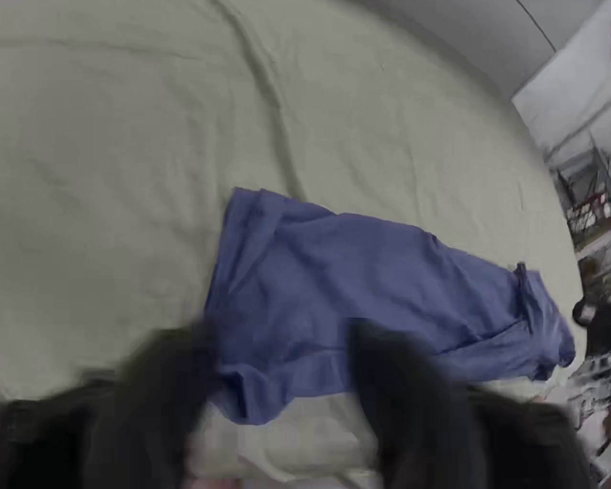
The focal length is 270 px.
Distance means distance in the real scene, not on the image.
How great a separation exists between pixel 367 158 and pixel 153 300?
25.2 centimetres

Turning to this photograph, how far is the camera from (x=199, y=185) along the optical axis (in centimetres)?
19.8

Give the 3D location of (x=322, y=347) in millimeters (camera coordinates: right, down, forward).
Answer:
(13, 76, 194)

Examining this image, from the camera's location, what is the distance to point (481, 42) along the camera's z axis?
3.348 feet

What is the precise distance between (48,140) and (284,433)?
0.300 meters

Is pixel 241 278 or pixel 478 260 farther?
pixel 478 260

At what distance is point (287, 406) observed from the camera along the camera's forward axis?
0.587 ft

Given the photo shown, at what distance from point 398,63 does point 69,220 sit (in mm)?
566

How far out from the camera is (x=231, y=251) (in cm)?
19.3

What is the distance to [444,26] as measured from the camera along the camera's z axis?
983 millimetres

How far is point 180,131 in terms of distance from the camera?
0.203m

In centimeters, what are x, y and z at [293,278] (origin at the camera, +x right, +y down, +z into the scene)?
(-0.8, 2.6, 20.5)

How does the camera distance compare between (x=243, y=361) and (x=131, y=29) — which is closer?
(x=243, y=361)

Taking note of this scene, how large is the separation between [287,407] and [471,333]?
0.668ft

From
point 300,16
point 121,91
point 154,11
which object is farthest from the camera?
point 300,16

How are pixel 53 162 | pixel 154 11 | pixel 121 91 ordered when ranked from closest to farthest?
pixel 53 162, pixel 121 91, pixel 154 11

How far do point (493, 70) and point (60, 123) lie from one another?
196.5 cm

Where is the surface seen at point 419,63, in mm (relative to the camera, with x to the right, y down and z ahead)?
(265, -390, 482)

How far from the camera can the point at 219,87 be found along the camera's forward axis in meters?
0.233

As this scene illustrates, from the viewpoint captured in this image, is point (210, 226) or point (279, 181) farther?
point (279, 181)

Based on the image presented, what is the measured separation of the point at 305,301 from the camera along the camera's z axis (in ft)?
0.662

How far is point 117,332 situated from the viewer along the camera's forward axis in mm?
146

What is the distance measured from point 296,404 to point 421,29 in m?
1.055
